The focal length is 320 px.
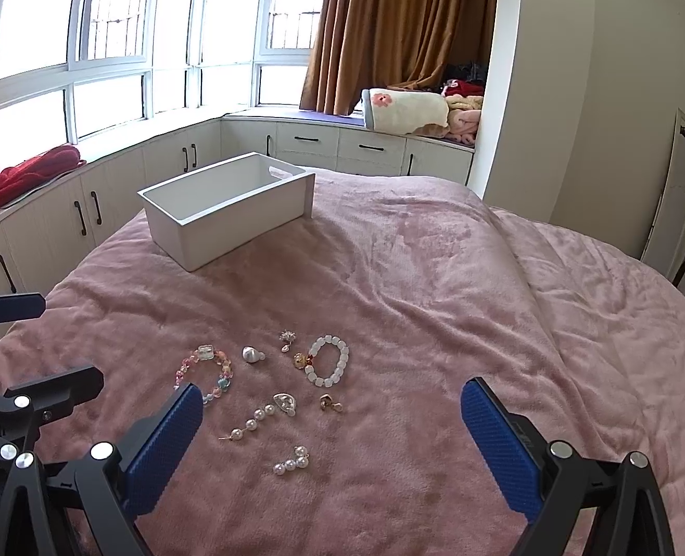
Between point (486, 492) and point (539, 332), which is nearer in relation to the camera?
point (486, 492)

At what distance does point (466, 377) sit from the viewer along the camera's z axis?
34.0 cm

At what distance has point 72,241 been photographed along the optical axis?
792mm

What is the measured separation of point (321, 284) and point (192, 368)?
0.224 meters

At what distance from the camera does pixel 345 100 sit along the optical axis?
5.937 feet

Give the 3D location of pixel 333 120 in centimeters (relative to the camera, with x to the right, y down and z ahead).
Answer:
(-4.3, -88.4, 164.0)

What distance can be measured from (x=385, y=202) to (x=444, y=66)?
5.026ft

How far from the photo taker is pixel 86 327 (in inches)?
13.52

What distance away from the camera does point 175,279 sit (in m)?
0.456

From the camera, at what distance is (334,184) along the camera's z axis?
767mm

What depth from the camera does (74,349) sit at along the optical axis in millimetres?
311

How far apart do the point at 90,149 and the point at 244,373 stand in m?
1.355

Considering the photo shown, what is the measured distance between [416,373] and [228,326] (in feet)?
0.802

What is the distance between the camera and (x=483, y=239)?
0.554m

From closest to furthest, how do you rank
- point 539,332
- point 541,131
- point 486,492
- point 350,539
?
1. point 350,539
2. point 486,492
3. point 539,332
4. point 541,131

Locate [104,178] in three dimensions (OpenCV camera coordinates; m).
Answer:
(-0.864, -0.377, 0.889)

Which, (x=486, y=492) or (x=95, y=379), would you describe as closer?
(x=95, y=379)

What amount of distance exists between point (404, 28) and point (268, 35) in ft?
3.204

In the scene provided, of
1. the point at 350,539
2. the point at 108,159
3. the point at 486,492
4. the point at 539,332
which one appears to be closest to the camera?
the point at 350,539

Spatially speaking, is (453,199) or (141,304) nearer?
(141,304)

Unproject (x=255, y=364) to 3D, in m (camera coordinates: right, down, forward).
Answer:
(-0.102, 0.102, 0.358)

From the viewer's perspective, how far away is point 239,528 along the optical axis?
201 millimetres

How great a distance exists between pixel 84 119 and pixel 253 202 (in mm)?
1649
